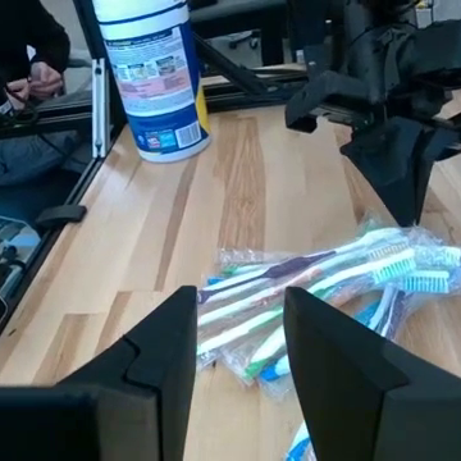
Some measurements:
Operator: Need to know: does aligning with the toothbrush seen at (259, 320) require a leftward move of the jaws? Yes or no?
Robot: No
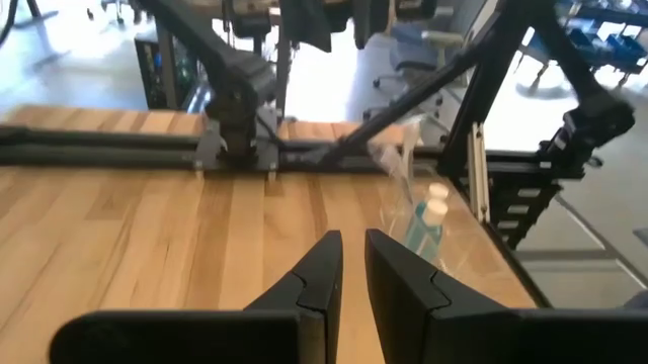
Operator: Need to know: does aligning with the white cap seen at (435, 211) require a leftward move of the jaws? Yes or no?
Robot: No
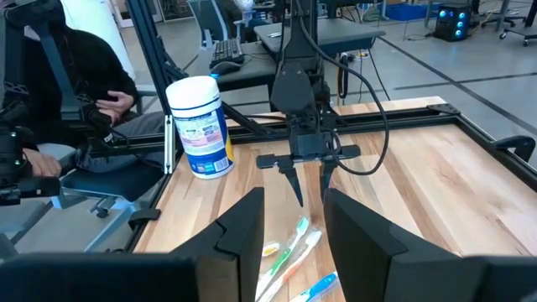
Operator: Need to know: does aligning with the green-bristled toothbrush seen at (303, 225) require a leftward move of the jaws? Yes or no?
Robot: No
